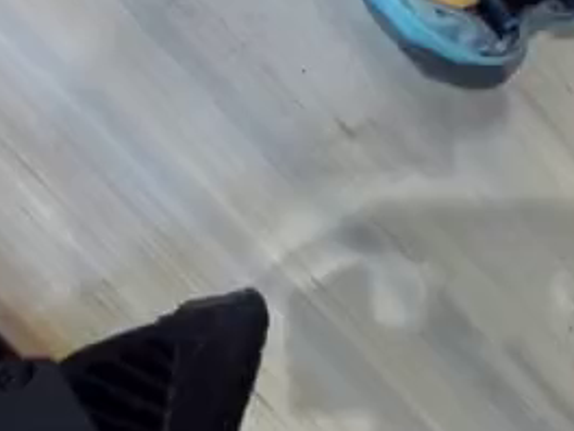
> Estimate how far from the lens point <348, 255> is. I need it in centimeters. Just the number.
40.2
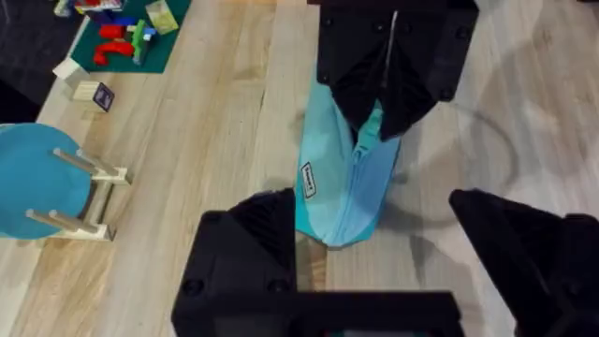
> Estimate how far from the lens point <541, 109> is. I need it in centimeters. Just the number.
36.6
